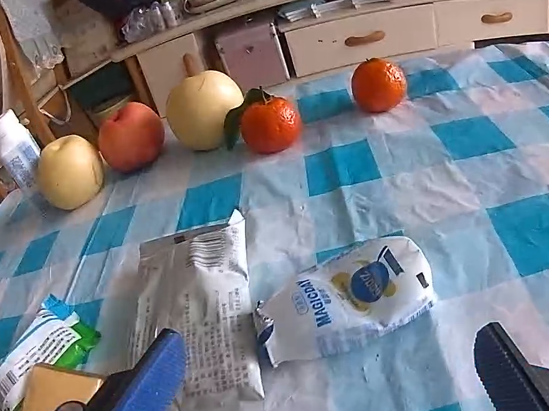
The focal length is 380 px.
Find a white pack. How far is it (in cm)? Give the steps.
Location: (371, 290)
Edges: (260, 344), (427, 262)
Apparent span = sqrt((427 - 260)**2 + (344 - 262)**2) = 186 px
Real span ~ 9.3 cm
Depth = focal length * real span / apparent span = 380 * 9.3 / 186 = 19.0 cm
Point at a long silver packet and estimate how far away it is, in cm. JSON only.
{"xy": [195, 273], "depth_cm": 21.2}
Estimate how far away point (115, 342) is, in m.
0.218
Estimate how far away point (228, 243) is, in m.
0.230
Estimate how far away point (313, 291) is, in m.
0.190
